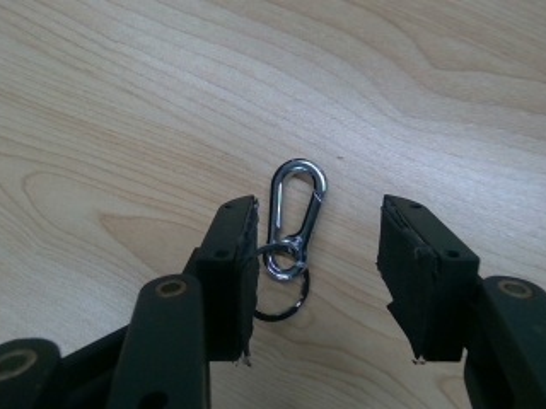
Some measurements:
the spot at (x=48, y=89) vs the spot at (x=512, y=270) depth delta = 3.4 centimeters
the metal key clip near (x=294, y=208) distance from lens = 15.6 centimeters
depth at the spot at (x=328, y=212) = 15.4 centimeters
